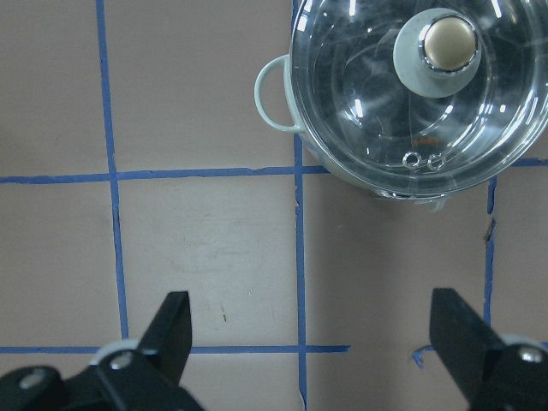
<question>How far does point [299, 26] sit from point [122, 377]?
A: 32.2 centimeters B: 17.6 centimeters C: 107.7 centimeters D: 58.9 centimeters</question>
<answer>A</answer>
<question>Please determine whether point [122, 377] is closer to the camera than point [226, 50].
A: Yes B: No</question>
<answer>A</answer>
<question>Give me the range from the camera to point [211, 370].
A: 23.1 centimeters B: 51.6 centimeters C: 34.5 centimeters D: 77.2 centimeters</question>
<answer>B</answer>
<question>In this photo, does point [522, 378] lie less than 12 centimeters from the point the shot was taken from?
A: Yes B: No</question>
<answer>A</answer>
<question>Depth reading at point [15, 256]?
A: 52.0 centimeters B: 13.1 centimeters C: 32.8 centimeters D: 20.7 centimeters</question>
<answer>A</answer>
